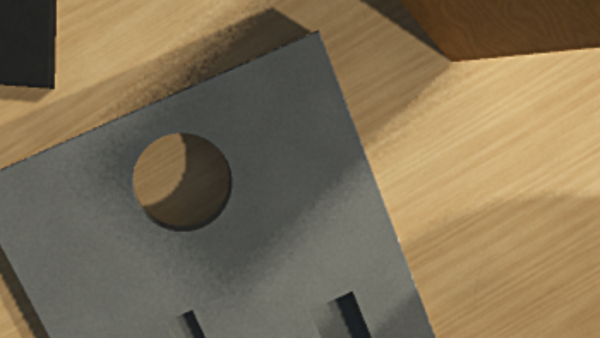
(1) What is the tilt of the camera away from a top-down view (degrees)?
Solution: About 14°.
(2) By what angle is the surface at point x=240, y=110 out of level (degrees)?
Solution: About 0°.
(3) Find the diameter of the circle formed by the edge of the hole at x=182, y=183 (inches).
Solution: About 1 inch.
